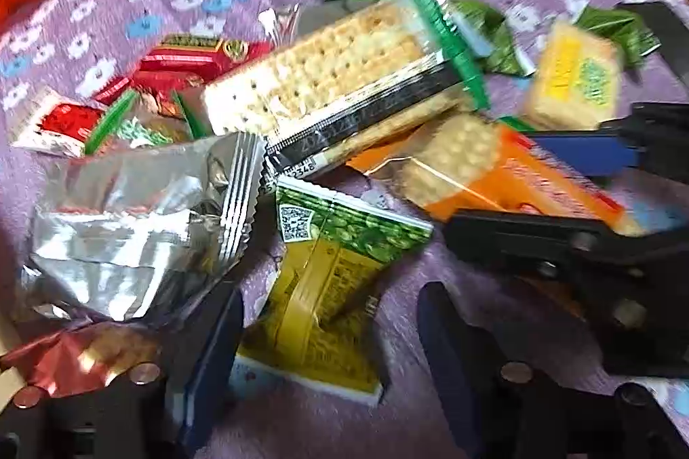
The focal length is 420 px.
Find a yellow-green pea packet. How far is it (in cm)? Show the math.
Pixel: (326, 295)
Endpoints: (303, 383), (358, 198)
Apparent size = sqrt((358 - 303)^2 + (383 - 198)^2) = 193 px
True size: about 6.0 cm
Distance = focal length * true size / apparent size = 420 * 6.0 / 193 = 13.1 cm
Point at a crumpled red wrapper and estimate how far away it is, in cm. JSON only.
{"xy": [75, 353], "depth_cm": 8.9}
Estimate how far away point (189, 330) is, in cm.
9.1
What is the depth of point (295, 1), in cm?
22.8
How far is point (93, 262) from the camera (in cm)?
12.1
